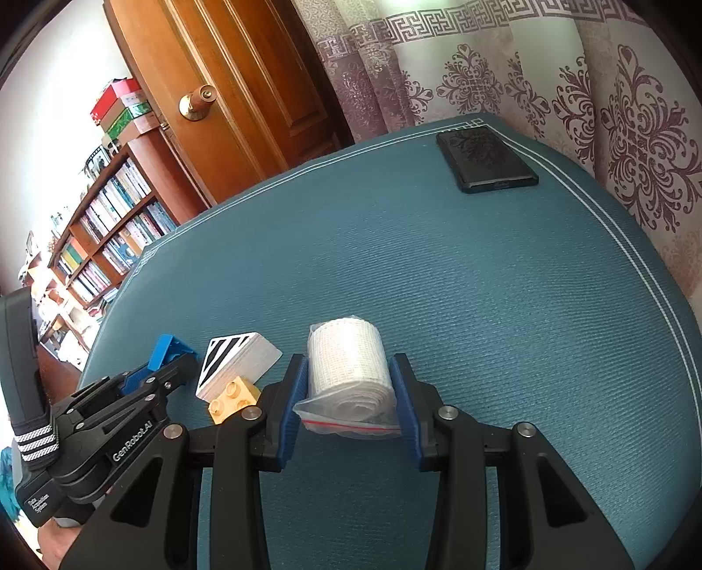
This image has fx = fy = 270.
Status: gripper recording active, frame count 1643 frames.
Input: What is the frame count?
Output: The frame count is 1643 frames.
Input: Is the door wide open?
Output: No, the wooden door looks closed.
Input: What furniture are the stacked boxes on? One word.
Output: Bookcase
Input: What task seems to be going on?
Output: Grasping a bagged white roll
Input: Looking at this photo, what's the depth of the point at 310,399? (Unit: cm) Just the number.
Output: 9.8
